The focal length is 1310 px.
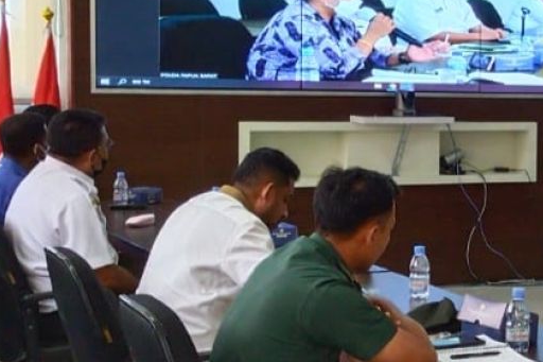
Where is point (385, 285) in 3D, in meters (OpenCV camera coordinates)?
(0.37, 0.34, 4.26)

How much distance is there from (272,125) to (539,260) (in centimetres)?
212

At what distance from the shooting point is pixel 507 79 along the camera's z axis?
27.4ft

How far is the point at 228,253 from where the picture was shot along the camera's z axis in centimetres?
360

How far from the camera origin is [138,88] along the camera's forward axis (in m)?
7.63

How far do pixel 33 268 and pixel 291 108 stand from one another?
352 cm

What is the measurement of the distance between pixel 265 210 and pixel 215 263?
251 mm

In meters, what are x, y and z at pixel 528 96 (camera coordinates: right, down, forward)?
(1.67, -0.55, 8.43)

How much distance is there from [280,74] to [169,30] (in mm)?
712

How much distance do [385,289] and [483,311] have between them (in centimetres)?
70

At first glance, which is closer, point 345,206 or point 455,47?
point 345,206

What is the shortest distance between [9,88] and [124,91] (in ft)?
2.08

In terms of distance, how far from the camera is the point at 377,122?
792 cm

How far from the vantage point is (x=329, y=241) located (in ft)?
9.66

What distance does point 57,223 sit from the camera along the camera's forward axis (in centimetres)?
456

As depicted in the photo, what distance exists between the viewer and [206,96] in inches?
306

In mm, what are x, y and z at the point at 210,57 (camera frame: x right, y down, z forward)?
(-350, -714, 7733)

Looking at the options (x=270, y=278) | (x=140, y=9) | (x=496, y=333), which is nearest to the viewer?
(x=270, y=278)

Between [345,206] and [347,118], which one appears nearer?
[345,206]

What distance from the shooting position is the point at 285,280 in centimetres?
276

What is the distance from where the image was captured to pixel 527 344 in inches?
129

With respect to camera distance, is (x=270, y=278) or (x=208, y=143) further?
(x=208, y=143)

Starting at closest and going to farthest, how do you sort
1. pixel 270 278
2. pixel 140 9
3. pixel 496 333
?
pixel 270 278
pixel 496 333
pixel 140 9
